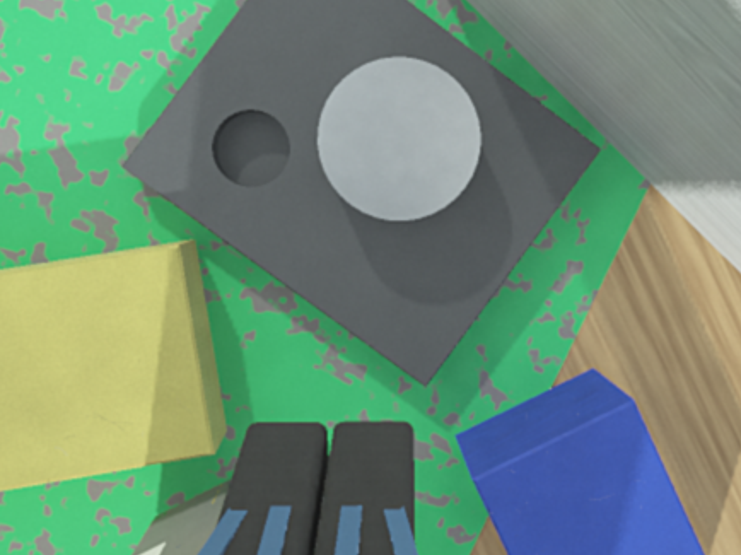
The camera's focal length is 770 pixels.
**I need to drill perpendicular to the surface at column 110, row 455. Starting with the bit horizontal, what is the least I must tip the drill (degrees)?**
90 degrees

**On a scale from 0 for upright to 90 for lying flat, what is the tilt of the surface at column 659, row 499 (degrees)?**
90 degrees

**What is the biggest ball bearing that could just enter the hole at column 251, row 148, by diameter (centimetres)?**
2 cm

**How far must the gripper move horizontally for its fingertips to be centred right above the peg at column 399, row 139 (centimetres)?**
5 cm

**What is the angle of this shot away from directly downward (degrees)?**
7 degrees

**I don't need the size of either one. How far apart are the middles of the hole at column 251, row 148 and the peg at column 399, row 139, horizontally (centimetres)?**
4 cm

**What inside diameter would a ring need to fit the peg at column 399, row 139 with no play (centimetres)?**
4 cm

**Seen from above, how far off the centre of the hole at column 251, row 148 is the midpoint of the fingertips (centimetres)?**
5 cm

